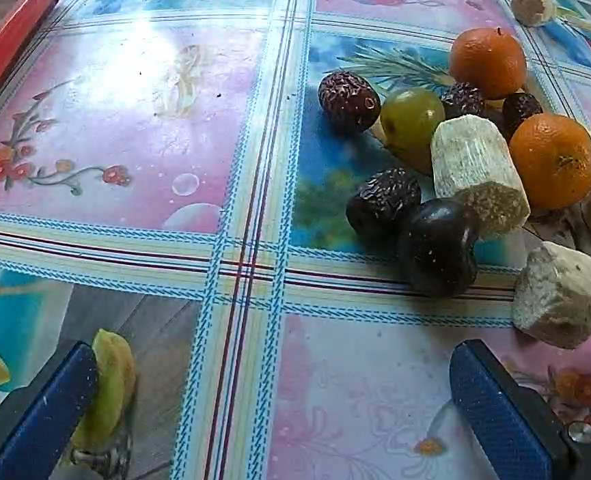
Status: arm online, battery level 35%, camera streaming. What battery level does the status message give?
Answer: The battery level is 35%.
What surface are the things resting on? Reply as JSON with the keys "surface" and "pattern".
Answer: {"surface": "shiny tablecloth", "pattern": "striped bands dividing printed panels"}
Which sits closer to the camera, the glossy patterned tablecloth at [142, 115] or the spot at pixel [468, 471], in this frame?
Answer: the spot at pixel [468, 471]
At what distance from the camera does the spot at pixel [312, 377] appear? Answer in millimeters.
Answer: 112 mm
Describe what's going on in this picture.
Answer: A gripper with two dark fingers is held over a shiny, printed tablecloth. Toward the upper right is a cluster of small items, including round orange fruits, wrinkled dark fruits, a smooth dark plum-like one, a green one and pale, rough chunks.
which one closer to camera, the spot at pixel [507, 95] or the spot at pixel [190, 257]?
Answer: the spot at pixel [190, 257]
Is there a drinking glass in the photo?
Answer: No, there isn't.
